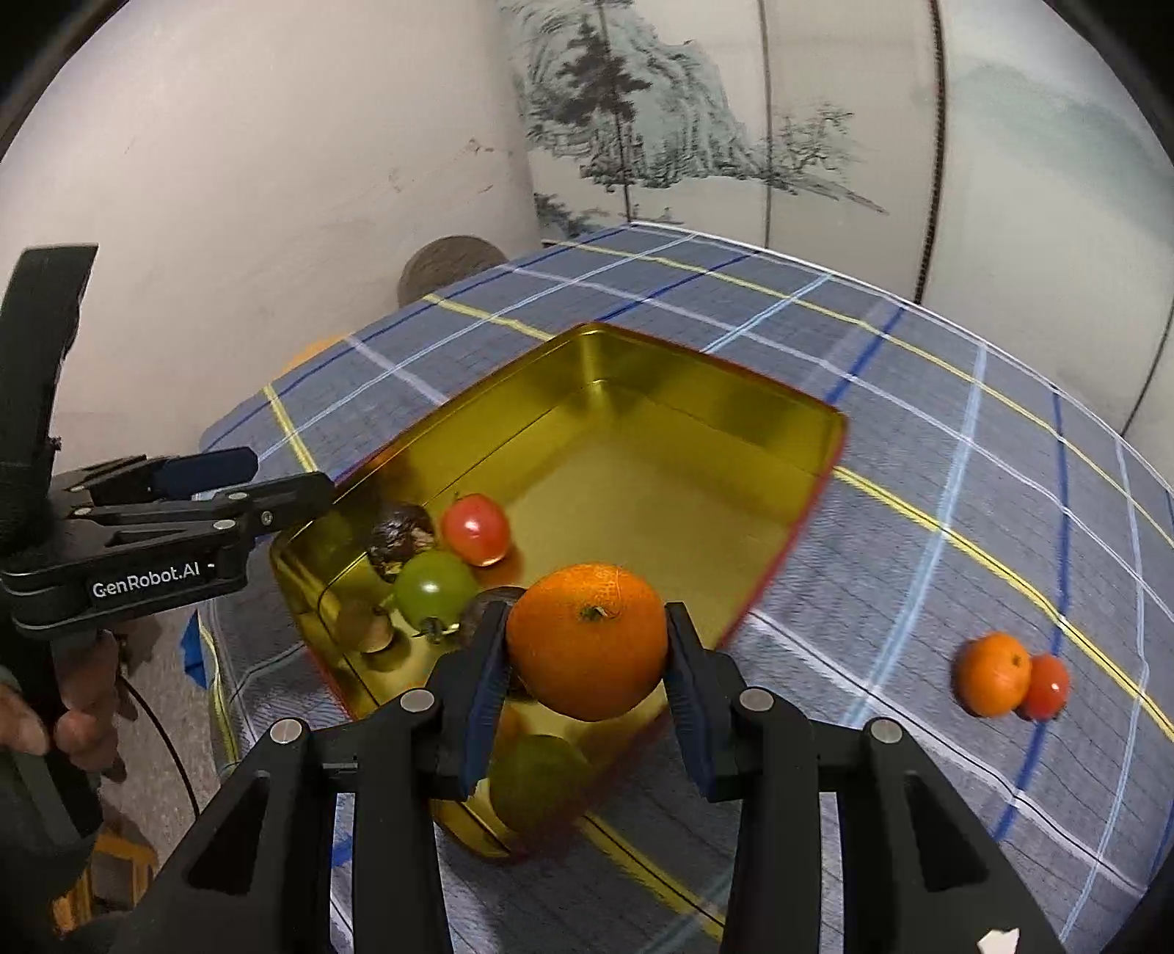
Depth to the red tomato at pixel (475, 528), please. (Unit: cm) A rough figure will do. ~20 cm.
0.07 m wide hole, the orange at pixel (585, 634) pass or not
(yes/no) Yes.
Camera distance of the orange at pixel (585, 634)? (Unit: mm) ~94 mm.
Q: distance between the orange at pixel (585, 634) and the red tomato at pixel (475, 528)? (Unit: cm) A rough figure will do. ~12 cm.
